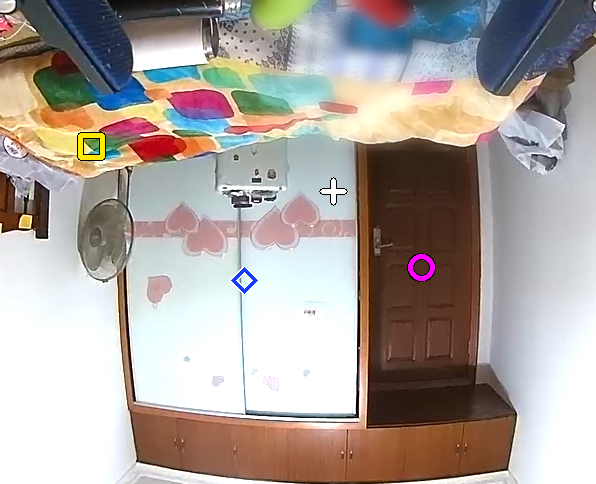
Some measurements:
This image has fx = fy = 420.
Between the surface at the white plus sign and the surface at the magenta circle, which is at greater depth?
the surface at the magenta circle

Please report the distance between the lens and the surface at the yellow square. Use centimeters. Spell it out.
one hundred nineteen centimetres

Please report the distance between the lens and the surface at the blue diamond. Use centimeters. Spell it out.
two hundred forty-four centimetres

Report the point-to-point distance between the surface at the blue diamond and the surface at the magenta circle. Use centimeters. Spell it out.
one hundred thirty-one centimetres

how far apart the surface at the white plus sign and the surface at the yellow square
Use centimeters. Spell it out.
one hundred forty-nine centimetres

